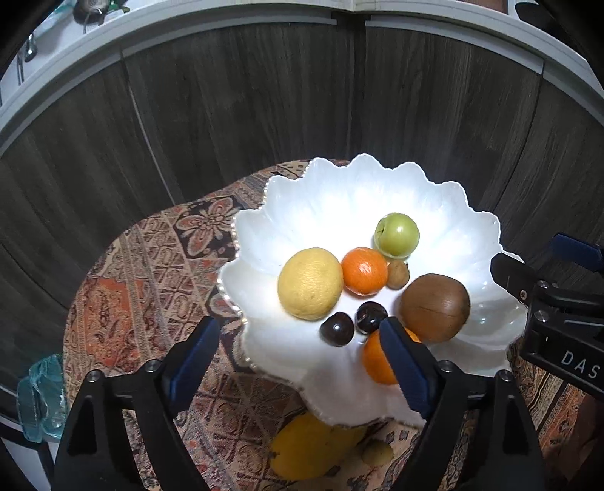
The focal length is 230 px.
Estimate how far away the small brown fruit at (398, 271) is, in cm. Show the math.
Physical size ≈ 2.9 cm
Opposite edges: (397, 290), (399, 259)
Size in the image = √((399 - 397)² + (290 - 259)²) = 31 px
Depth = focal length × physical size / size in the image = 230 × 2.9 / 31 = 21.5 cm
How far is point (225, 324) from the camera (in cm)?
20.9
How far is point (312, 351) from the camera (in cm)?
17.9
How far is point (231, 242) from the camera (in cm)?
27.3
